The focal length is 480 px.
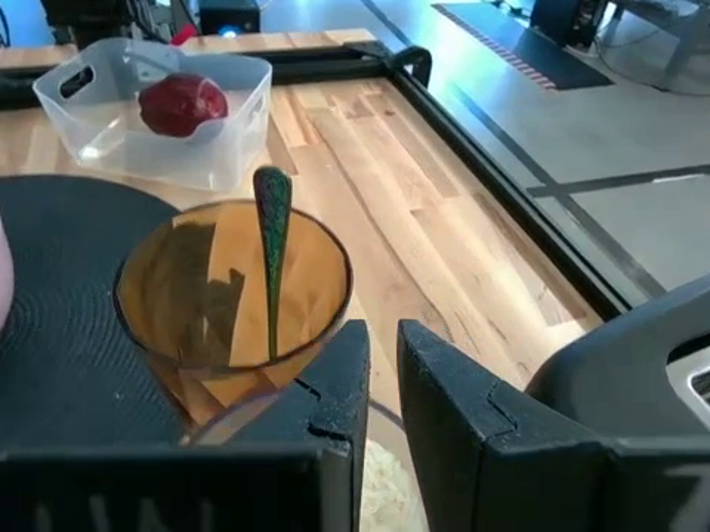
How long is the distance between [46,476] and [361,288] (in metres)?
0.36

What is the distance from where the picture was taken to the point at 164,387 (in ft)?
0.60

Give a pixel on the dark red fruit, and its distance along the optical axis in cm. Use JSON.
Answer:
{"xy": [182, 104], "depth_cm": 47.1}

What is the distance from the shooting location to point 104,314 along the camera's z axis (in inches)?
14.02

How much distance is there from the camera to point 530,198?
483 millimetres

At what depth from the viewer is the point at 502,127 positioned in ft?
7.79

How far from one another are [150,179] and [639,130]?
2.64 m

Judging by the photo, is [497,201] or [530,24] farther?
[530,24]

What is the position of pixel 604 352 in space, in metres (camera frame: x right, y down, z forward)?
(0.088, 0.031, 0.172)

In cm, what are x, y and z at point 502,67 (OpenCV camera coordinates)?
(87.4, -118.4, 287.7)

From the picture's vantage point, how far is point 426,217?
0.47 meters

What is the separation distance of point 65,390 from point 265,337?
0.16m

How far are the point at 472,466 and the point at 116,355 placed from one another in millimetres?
327

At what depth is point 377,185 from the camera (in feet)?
1.65

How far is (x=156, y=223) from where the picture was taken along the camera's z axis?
430 mm

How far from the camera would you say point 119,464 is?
0.04 metres

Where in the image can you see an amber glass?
[234,302]

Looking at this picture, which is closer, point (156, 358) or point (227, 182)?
point (156, 358)

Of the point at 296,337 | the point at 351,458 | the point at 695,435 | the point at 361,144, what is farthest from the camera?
the point at 361,144
